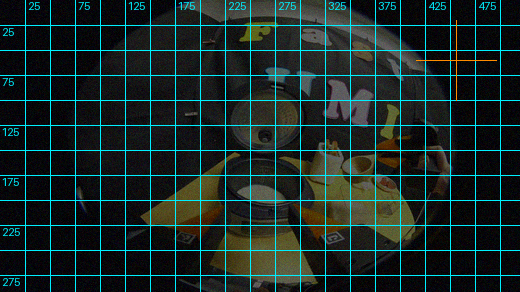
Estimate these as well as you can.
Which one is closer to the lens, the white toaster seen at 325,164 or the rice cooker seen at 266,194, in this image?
The rice cooker.

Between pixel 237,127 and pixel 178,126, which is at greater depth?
Pixel 178,126.

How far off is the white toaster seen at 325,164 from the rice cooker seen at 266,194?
0.302 metres.

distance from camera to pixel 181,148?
0.806 metres.

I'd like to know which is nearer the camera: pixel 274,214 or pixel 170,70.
Pixel 274,214.

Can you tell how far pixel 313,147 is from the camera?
0.795 metres.

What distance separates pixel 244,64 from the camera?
0.738 metres.

